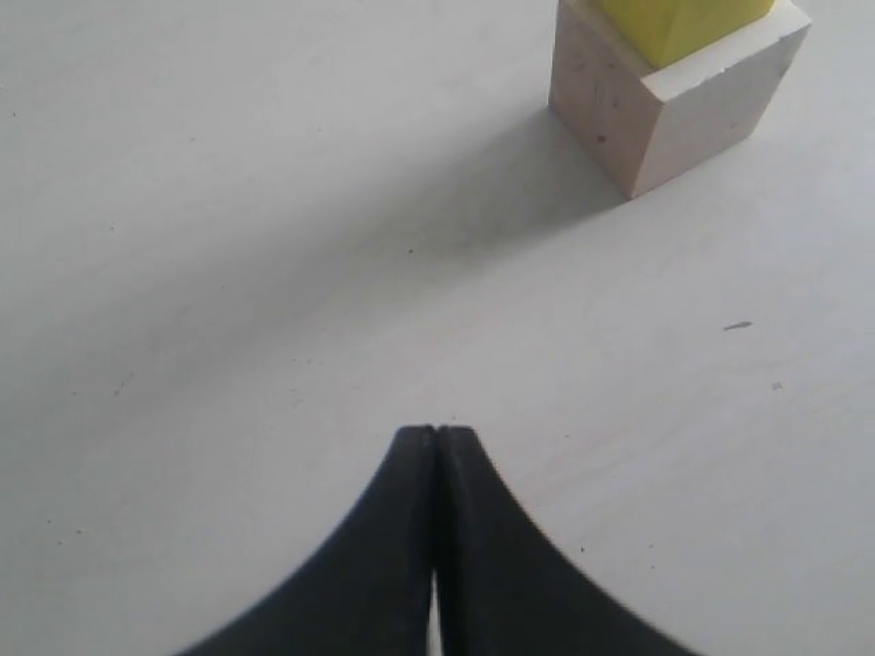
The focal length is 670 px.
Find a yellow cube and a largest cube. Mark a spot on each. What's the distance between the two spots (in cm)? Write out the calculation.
Yellow cube: pixel (684, 21), depth ≈ 27.3 cm
Largest cube: pixel (669, 97), depth ≈ 28.8 cm
Gap in the image plane ≈ 2.6 cm
Depth gap = 28.8 - 27.3 = 1.5 cm
Total distance = √(gap in the image plane² + depth gap²) = √(2.6² + 1.5²) = 3.0 cm
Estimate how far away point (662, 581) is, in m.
0.287
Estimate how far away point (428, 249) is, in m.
0.360
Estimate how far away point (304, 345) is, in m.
0.345
